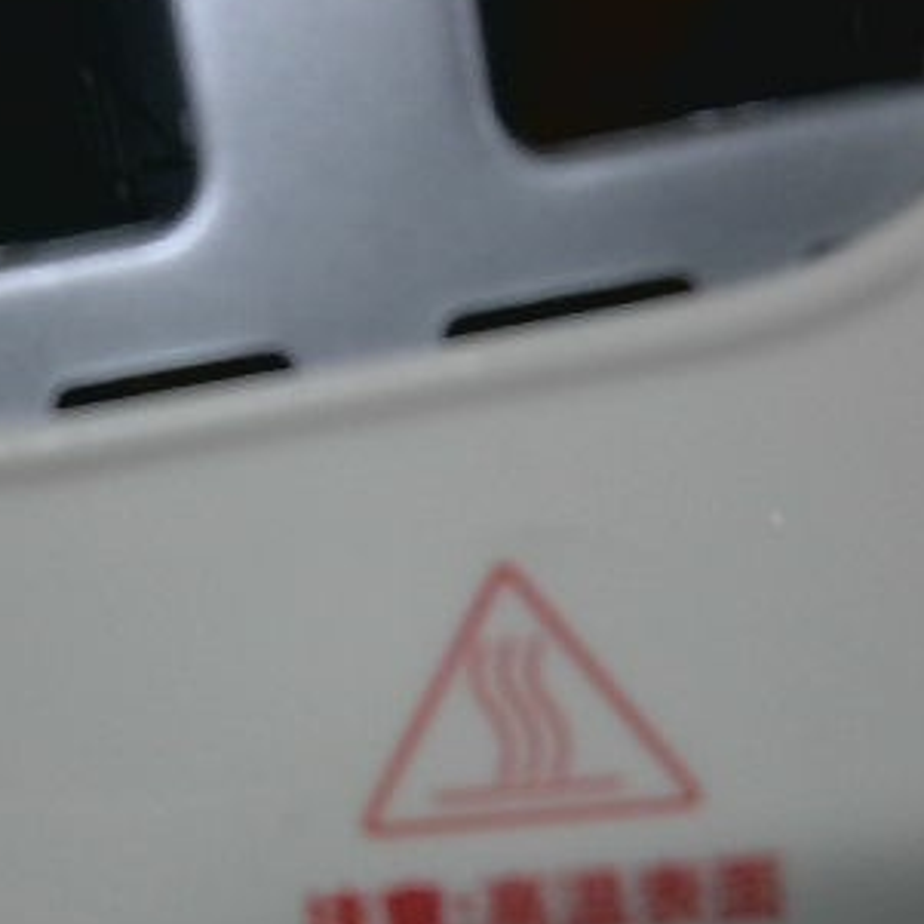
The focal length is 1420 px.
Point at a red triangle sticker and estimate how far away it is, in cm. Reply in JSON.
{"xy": [526, 738], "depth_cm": 7.6}
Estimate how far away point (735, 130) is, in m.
0.077
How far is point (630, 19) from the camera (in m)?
0.082
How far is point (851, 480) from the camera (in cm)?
7.4
